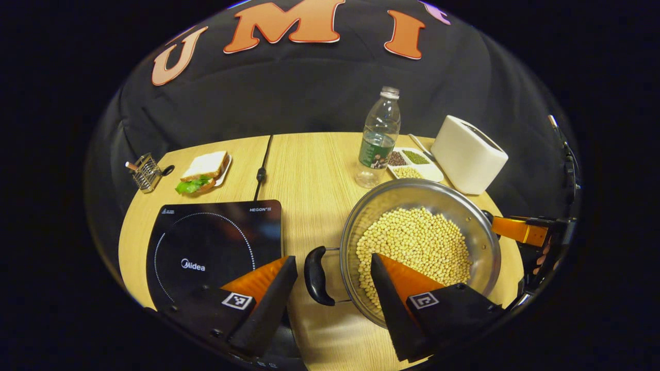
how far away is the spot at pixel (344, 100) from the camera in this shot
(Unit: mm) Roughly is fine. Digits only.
438
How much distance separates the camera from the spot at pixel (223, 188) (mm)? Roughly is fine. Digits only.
307
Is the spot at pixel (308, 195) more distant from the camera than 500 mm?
Nope
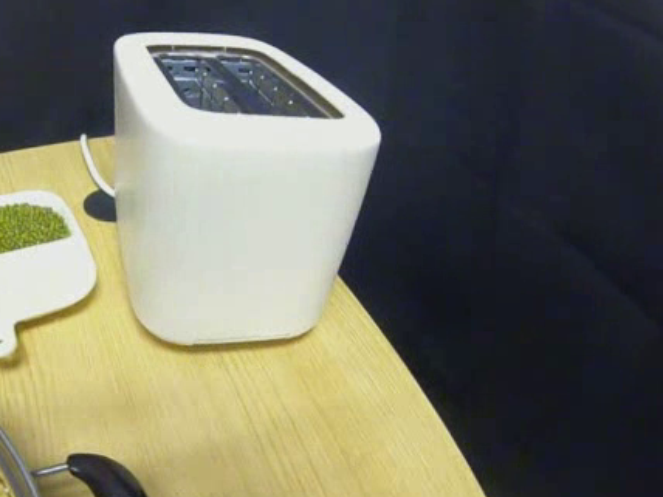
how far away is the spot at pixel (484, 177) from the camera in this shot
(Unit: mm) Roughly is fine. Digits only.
665
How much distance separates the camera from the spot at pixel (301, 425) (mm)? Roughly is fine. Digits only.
271
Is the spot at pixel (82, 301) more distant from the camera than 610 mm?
Nope
